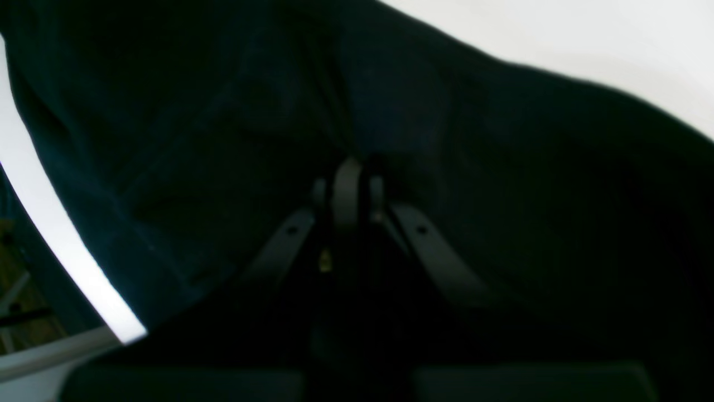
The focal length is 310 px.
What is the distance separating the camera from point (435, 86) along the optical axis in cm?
11.4

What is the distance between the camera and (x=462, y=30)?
0.12 meters

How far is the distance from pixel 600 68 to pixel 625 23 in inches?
0.63

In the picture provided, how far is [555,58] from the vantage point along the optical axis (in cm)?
11.1

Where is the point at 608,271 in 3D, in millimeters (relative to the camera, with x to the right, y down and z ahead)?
(90, 25, 109)

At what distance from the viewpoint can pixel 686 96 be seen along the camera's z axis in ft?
0.33

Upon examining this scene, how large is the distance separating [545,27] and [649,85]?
0.132 ft

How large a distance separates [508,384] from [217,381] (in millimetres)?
34

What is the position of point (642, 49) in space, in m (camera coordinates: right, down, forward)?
(0.098, -0.052, 0.103)

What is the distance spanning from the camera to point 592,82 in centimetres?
10.7

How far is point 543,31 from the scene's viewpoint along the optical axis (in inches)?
4.38

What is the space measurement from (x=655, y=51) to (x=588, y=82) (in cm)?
2.2

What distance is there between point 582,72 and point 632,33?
1.9 cm

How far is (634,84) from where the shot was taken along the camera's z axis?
0.10 meters

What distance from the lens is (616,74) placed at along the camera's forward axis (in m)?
0.11

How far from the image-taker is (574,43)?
0.357 feet

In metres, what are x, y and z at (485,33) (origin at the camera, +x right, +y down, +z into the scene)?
(0.049, -0.064, 0.116)
